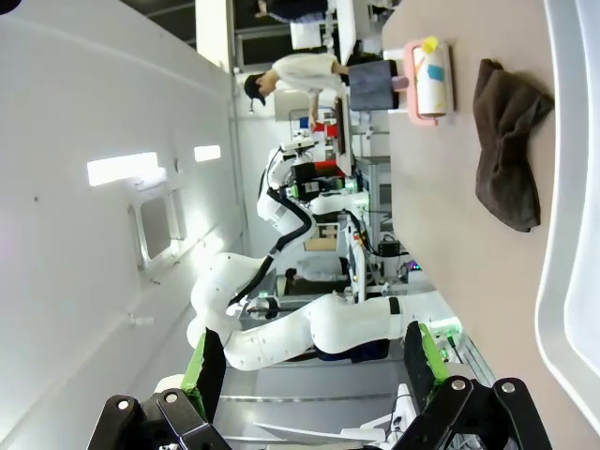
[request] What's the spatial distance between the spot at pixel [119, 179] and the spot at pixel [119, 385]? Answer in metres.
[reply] 1.57 m
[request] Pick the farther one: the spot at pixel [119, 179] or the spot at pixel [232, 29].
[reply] The spot at pixel [232, 29]
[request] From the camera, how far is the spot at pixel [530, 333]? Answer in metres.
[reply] 0.29 m
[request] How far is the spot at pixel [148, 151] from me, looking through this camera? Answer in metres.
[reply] 2.85 m
